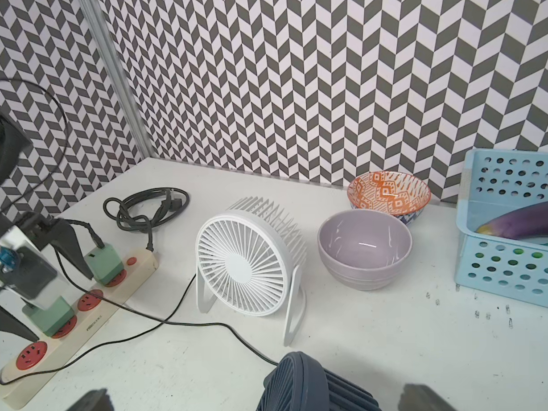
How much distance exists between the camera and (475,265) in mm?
373

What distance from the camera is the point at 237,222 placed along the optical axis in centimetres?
31.0

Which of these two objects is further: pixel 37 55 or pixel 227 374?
pixel 37 55

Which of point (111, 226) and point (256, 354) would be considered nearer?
point (256, 354)

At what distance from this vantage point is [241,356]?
0.341 meters

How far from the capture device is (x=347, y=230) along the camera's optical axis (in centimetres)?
44.6

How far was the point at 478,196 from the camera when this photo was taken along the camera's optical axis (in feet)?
1.669

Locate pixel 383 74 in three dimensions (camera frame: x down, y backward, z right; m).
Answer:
(-0.184, -0.494, 0.161)

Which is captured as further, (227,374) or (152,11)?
(152,11)

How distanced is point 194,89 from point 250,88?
0.146 m

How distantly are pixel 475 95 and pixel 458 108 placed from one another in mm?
23

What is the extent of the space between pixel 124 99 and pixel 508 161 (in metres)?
0.814

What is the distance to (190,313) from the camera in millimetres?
393

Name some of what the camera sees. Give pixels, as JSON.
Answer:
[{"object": "coiled thick black cord", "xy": [146, 209]}]

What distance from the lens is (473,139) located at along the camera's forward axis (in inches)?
19.14

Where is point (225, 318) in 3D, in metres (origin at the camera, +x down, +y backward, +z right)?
(0.141, -0.385, -0.065)

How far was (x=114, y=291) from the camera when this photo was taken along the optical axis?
1.339 ft

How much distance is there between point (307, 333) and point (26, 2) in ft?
2.608
